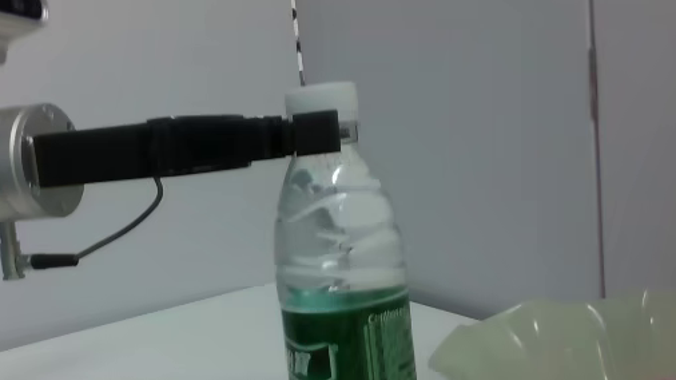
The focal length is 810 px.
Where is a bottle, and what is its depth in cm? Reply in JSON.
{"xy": [340, 252], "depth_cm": 35.5}
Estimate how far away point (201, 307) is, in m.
0.855
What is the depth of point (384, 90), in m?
0.761
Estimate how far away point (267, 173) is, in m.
0.893
